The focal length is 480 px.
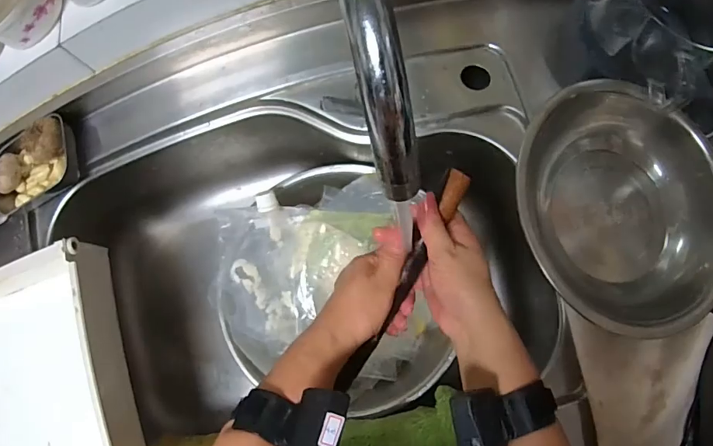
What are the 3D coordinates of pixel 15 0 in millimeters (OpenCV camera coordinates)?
(-346, -259, 370)

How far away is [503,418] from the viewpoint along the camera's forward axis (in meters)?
0.330

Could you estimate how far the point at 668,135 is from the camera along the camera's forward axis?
1.436ft

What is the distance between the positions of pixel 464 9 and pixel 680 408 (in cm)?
59.0

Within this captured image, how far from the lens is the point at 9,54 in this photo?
17.67 inches

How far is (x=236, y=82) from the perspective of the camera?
568 millimetres

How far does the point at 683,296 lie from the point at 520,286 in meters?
0.234

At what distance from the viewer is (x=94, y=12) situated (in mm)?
437

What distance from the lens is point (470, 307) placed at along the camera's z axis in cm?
37.5

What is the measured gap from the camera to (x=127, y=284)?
2.240ft

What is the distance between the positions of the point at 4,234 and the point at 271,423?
517 millimetres

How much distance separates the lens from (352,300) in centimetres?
40.1

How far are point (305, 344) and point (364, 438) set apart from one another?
5.79 inches

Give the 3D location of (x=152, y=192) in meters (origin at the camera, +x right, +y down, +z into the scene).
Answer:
(-0.306, -0.057, 0.681)

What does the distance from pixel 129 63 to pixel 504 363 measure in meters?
0.518

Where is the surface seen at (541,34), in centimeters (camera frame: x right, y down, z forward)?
(25.2, -27.5, 60.2)

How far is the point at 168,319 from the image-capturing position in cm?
70.8
